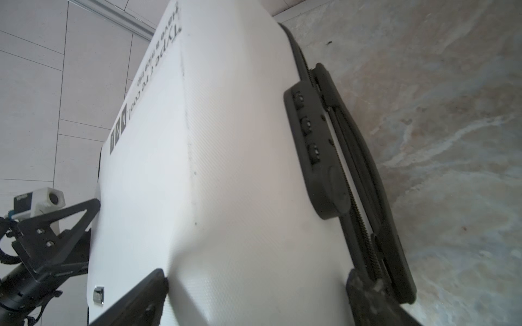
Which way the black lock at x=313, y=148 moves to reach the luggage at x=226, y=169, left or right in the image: left.
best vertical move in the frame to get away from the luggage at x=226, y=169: down
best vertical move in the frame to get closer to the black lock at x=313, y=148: up
